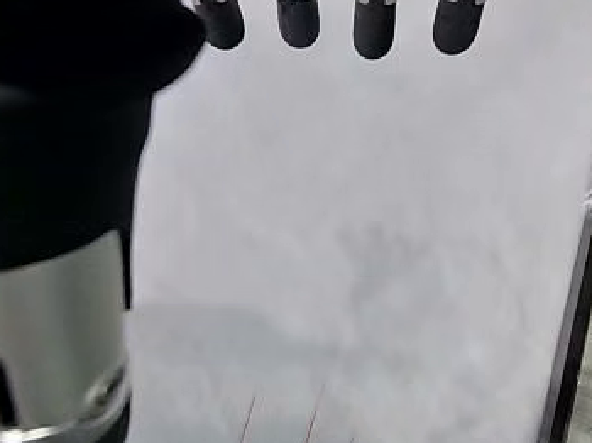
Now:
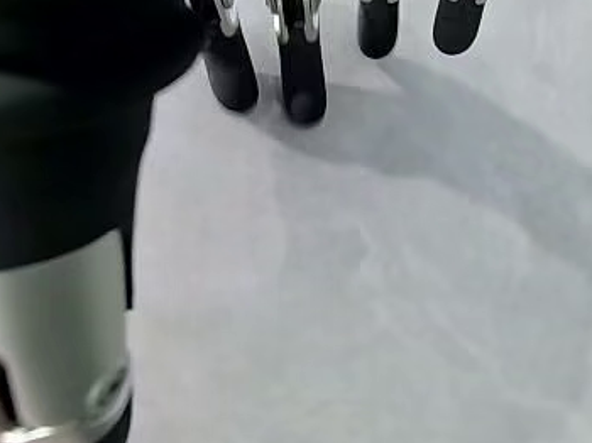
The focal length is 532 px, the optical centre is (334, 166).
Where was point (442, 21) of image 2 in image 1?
on the gripper
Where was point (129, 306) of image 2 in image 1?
on the gripper
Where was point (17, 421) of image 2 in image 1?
on the gripper
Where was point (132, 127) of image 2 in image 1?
on the gripper
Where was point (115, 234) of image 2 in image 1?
on the gripper
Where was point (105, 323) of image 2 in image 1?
on the gripper
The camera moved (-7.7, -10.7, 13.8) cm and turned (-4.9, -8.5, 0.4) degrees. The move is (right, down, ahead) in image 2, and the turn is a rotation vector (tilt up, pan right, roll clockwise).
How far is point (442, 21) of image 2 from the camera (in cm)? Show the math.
Same point in image 1: it moves with the camera, so can't triangulate
Estimated depth ~ 15.3 cm
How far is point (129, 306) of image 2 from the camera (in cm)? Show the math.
Same point in image 1: it moves with the camera, so can't triangulate
Estimated depth ~ 8.6 cm
